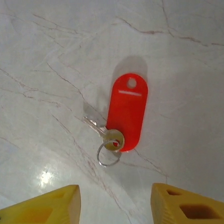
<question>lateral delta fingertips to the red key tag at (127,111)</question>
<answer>0.8 centimeters right.</answer>
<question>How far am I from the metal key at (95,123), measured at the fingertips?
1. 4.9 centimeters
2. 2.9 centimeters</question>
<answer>1.</answer>
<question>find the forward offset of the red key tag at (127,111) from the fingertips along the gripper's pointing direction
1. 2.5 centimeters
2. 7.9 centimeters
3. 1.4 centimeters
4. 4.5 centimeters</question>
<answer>4.</answer>
